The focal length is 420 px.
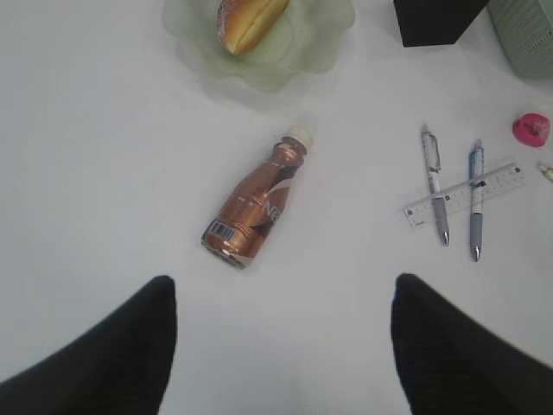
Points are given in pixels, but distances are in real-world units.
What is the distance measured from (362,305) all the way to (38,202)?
0.37 m

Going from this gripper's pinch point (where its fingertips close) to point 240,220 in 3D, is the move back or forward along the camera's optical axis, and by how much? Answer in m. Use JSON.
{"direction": "forward", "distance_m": 0.297}

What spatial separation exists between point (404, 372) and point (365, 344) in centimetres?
36.8

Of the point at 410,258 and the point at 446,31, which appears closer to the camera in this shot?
the point at 410,258

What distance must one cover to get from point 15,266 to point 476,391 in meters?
0.48

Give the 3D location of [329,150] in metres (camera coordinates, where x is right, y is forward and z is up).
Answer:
(0.062, 0.507, 0.051)

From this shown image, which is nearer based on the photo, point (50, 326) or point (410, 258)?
point (50, 326)

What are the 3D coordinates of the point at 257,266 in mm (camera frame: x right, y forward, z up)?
(-21, 464, -80)

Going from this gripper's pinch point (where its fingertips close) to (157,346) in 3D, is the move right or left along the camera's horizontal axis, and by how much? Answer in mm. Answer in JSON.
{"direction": "left", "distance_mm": 31}

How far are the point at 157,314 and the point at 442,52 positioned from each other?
22.01 inches

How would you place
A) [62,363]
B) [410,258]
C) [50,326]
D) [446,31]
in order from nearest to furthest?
[62,363]
[50,326]
[410,258]
[446,31]

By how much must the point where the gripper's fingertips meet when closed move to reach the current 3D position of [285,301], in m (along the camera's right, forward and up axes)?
(0.006, 0.337, -0.084)

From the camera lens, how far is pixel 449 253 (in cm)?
48.8

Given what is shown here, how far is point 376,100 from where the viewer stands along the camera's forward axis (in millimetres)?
531

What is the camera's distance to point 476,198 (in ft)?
1.64

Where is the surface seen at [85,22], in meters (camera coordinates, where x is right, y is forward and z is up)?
(-0.233, 0.521, 0.207)

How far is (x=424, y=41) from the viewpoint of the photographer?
1.804ft

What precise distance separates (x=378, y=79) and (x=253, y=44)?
0.537 ft

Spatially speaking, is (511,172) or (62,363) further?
(511,172)

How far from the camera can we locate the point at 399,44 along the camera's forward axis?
21.87 inches

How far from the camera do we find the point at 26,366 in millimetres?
421

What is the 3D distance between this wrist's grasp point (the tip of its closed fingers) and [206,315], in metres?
0.35

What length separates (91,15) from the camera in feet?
1.72

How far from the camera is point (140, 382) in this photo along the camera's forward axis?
9.3cm

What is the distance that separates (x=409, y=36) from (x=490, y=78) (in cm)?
11.9

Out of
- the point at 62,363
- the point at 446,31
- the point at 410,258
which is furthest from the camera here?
the point at 446,31

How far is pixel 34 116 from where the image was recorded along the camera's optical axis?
48.5cm
